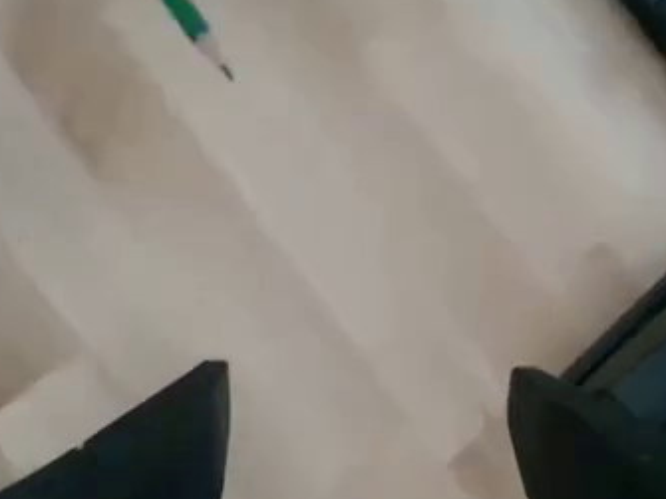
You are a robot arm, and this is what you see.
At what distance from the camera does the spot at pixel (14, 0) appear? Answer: Around 28.6 centimeters.
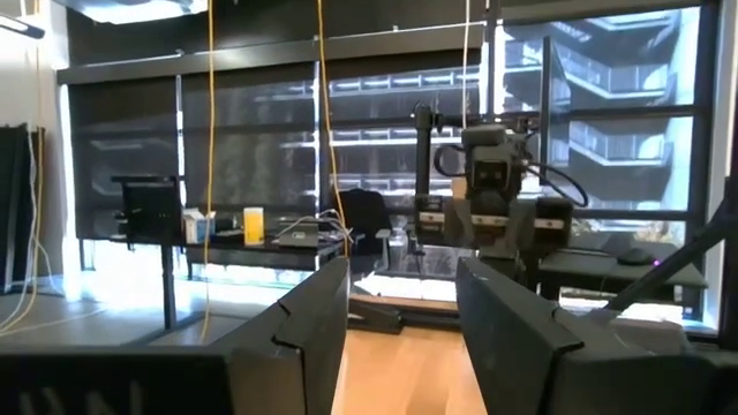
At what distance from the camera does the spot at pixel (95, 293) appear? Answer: Around 349.6 centimeters.
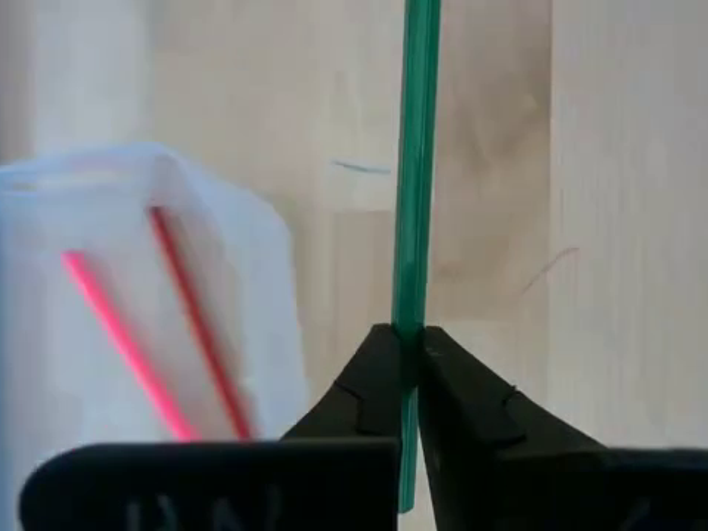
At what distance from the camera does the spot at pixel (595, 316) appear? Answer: Around 19.8 centimeters.
